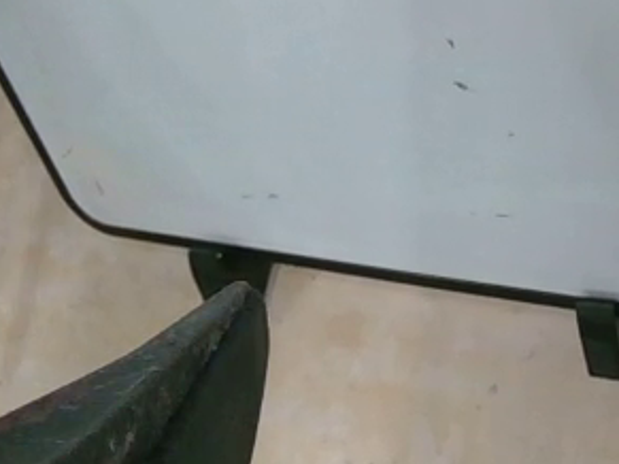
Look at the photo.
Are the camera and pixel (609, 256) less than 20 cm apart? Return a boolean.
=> False
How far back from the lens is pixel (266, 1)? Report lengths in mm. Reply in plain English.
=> Along the camera's viewing axis, pixel (266, 1) is 277 mm out.
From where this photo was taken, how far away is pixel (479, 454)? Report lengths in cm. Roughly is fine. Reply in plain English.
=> Seen from the camera, pixel (479, 454) lies at a depth of 32 cm.
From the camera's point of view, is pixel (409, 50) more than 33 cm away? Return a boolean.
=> False
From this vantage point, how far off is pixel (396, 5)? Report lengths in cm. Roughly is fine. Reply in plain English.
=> The distance from the camera to pixel (396, 5) is 25 cm.
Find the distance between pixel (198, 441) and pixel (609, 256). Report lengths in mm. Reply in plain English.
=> The vector from pixel (198, 441) to pixel (609, 256) has a length of 186 mm.
